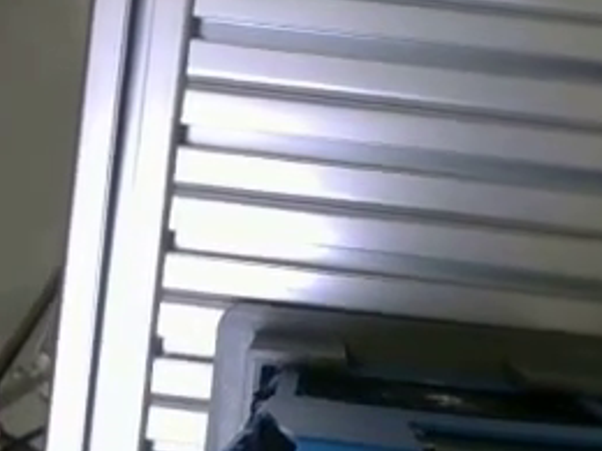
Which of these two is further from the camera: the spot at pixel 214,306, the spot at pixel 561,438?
spot at pixel 214,306
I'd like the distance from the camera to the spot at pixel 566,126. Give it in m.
0.349
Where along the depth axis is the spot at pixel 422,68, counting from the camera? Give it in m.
0.350
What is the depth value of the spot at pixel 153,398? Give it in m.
0.352
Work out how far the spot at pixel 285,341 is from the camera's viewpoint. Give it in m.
0.324
